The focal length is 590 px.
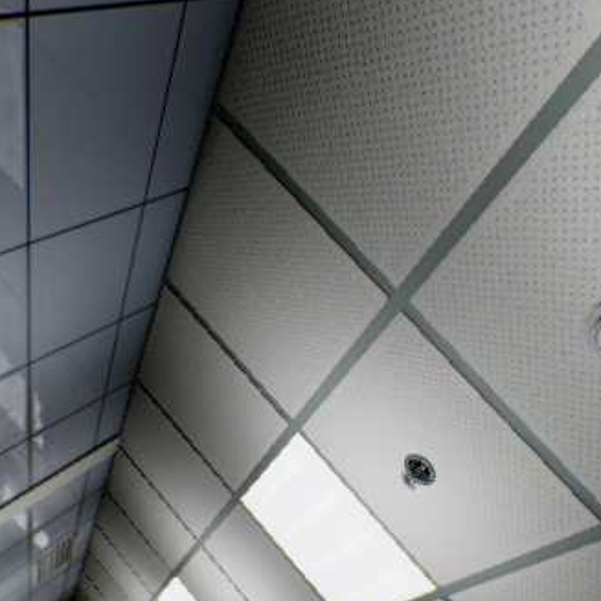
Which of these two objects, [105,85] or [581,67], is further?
[105,85]

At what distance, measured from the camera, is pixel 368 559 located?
275 cm

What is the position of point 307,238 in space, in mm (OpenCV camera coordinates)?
(30, -209, 2190)

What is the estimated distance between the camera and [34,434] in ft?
10.8

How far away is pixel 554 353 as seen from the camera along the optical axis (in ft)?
5.51

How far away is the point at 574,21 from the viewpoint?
1.38 m

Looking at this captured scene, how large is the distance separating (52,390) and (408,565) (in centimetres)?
200

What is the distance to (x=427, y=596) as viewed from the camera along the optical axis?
101 inches

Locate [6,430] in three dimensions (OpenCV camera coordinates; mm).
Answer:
(-1522, 695, 3034)

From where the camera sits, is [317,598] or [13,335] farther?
[317,598]

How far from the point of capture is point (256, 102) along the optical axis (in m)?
2.11

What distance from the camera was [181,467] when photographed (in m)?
3.81

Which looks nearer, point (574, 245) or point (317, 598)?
point (574, 245)

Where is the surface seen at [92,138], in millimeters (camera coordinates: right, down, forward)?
(-656, -493, 1989)

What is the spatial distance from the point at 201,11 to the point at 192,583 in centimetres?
427

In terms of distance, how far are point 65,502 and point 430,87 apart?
440 cm

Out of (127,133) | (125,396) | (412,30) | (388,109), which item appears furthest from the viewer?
(125,396)

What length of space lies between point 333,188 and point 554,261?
76 centimetres

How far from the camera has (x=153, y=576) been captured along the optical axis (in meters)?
5.31

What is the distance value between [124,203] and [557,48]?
158cm

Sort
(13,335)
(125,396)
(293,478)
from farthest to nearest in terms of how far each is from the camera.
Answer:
1. (125,396)
2. (293,478)
3. (13,335)

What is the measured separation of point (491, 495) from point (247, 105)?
1.63 metres

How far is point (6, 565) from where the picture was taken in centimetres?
484
